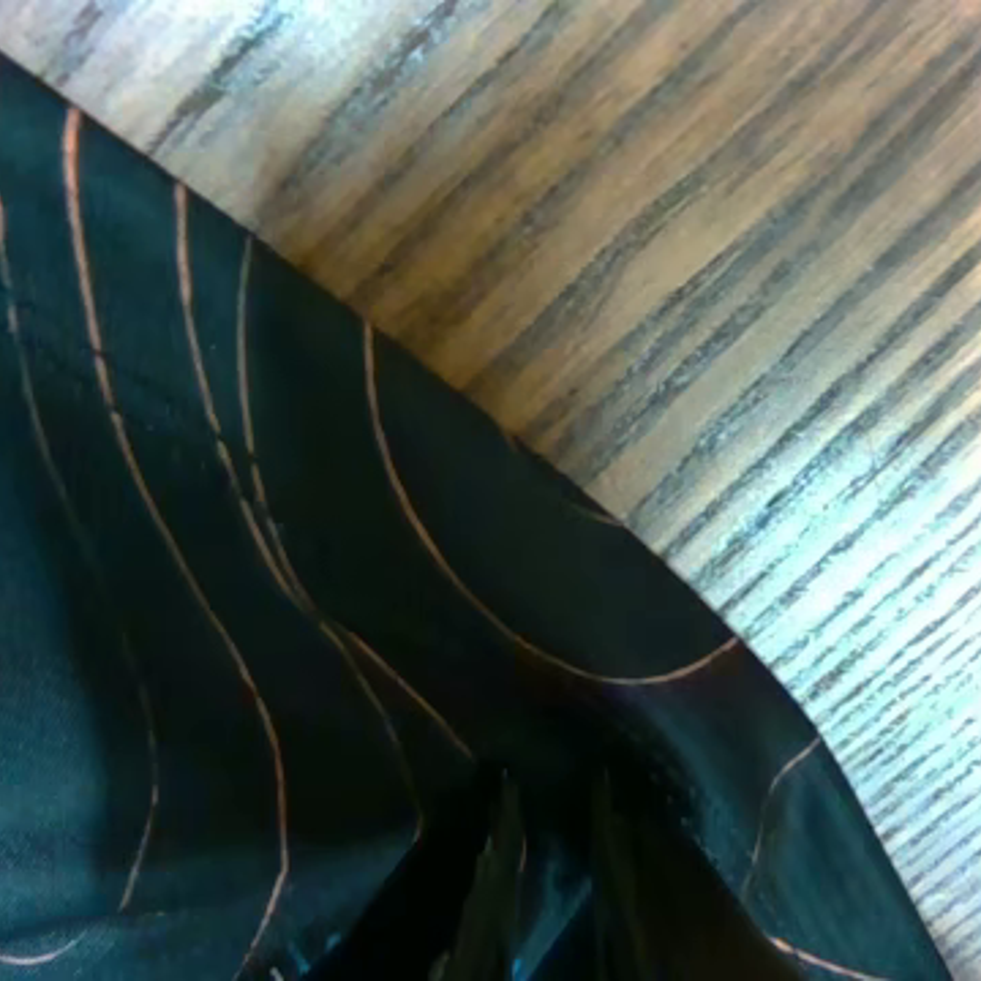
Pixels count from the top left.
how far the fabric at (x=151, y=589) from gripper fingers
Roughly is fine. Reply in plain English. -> 2 inches.
